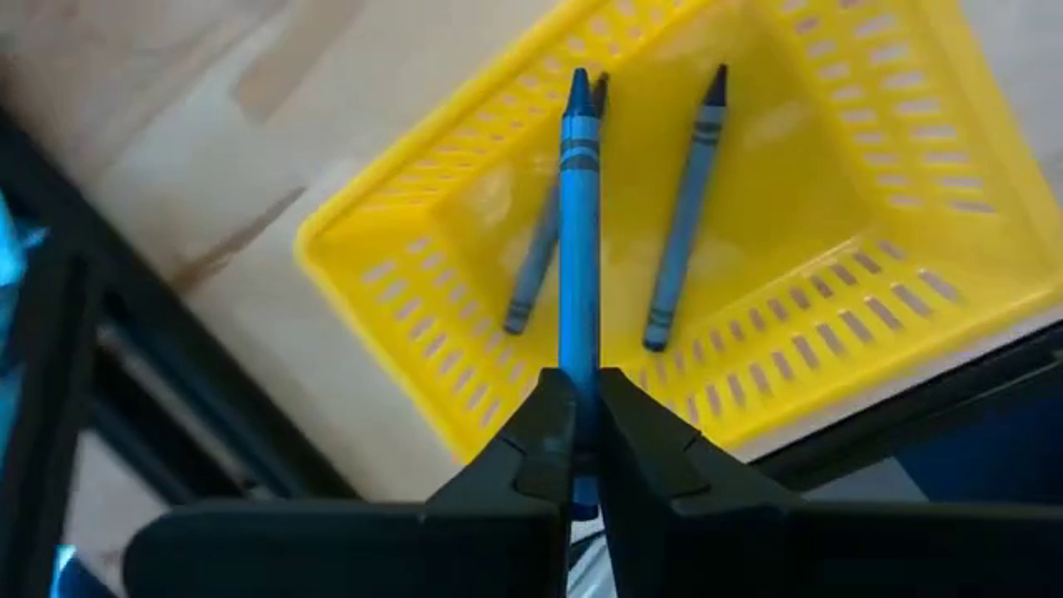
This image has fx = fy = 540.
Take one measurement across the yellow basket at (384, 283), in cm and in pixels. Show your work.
Real size ≈ 15.3 cm
Edge pixels: (376, 353), (988, 70)
Size in the image = √((988 − 376)² + (353 − 70)²) = 674 px
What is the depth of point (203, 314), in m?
0.233
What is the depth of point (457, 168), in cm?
16.8
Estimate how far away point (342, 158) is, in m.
0.195
